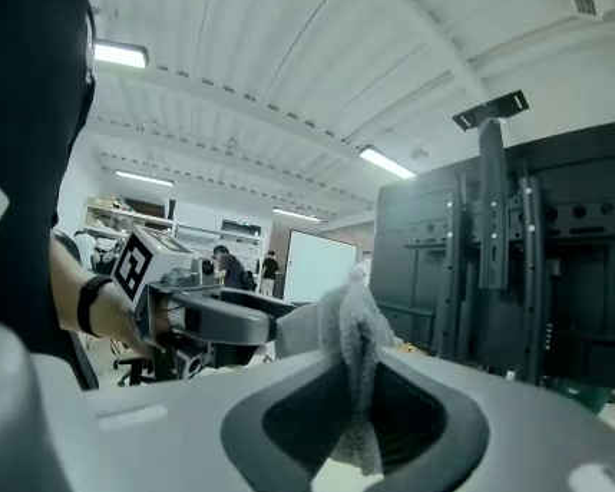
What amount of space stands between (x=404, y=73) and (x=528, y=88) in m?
1.10

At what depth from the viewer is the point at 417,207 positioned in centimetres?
78.9

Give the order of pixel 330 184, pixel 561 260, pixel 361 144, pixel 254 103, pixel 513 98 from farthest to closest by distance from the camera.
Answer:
pixel 330 184
pixel 361 144
pixel 254 103
pixel 513 98
pixel 561 260

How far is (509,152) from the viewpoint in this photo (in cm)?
46.5

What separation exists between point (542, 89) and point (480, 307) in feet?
6.91

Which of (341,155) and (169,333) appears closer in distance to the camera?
(169,333)

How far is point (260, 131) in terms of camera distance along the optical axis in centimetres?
273.1

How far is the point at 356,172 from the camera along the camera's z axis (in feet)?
11.05

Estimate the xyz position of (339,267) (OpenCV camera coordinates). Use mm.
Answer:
(431, 302, 2994)

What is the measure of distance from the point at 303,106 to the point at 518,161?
2236 mm

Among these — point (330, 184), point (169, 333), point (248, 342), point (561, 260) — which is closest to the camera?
point (248, 342)

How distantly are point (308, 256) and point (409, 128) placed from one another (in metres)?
1.97

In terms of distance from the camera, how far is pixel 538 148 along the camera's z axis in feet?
1.24

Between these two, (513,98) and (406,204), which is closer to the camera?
(513,98)

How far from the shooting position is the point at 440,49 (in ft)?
3.15

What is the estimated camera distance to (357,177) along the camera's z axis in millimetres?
3511

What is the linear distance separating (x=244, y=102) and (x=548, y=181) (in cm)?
262.2

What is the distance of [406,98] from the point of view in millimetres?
1647

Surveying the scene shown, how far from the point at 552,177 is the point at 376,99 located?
1.91 metres

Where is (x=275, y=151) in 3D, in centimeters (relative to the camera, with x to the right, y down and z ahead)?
(-51.5, -141.5, 318.9)

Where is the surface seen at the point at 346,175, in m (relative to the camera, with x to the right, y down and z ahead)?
(0.629, -1.202, 3.551)

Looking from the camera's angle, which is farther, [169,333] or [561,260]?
[561,260]

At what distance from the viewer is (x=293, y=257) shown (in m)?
2.73
